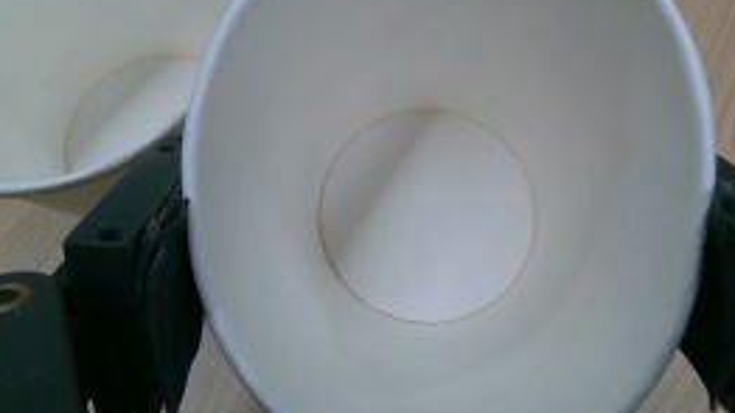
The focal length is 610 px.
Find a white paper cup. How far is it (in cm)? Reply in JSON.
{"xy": [436, 206], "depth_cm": 13.9}
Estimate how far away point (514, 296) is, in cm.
12.0
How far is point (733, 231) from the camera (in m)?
0.075
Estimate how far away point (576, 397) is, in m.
0.081
